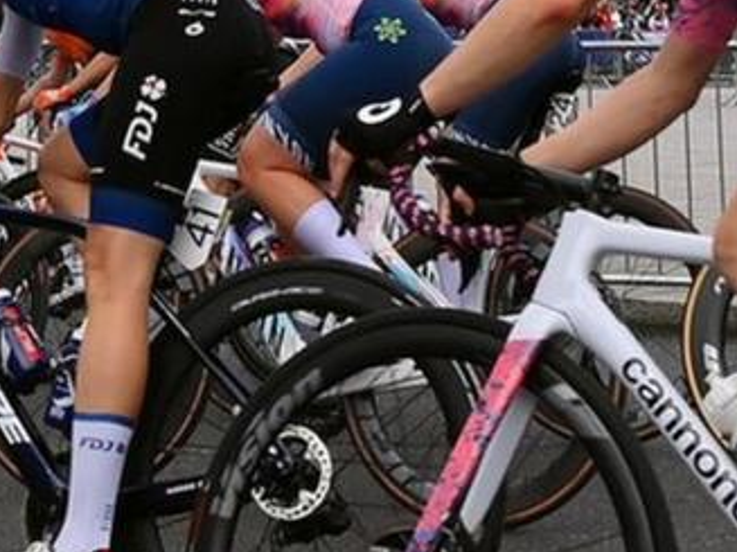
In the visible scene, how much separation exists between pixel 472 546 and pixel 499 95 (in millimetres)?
3243

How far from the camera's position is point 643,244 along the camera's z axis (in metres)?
2.78

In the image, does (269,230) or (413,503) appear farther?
(269,230)

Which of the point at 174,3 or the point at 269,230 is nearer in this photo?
the point at 174,3

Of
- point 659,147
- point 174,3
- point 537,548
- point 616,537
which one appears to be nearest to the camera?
point 616,537

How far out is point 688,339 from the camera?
15.5ft

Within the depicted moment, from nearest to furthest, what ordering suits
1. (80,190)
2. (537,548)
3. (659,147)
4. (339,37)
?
(537,548) < (80,190) < (339,37) < (659,147)

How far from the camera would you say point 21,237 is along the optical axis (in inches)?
205

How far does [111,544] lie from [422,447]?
0.89 m

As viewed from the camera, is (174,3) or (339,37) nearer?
(174,3)

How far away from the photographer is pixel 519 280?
18.0ft

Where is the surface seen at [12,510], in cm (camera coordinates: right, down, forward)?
(-106, 70, 539)

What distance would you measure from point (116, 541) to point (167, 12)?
1.24 meters

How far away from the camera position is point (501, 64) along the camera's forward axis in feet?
8.91

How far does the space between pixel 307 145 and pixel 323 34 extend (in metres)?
0.49

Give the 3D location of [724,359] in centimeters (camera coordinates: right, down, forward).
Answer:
(97, 23, 475)

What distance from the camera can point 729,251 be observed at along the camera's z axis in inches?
107

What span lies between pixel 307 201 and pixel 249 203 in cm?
70

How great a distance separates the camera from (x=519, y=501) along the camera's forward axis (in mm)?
2819

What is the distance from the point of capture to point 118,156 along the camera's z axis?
394cm

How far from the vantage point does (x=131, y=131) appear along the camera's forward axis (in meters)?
3.95

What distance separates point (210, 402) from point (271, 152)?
2.11 metres

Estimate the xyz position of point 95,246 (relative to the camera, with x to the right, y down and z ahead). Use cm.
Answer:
(-58, -6, 387)
